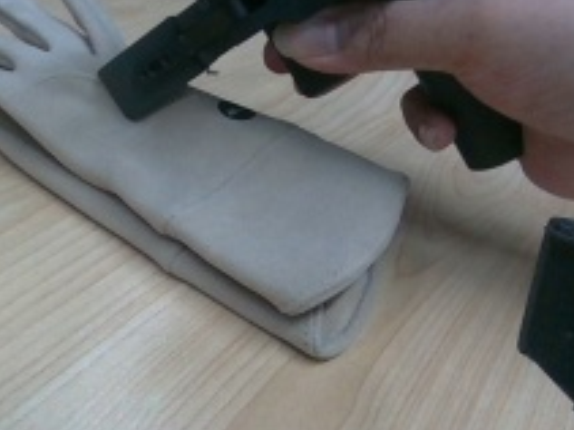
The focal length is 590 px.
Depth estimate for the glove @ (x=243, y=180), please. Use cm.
Depth: 20.7 cm.
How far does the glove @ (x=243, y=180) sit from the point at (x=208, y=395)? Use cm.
approx 7.7 cm
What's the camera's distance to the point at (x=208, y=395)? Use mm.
Depth: 160 mm.
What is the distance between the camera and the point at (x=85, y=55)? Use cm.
About 24.2 cm.
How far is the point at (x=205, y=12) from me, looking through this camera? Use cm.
Around 18.2 cm.
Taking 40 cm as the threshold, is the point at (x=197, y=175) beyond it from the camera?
no
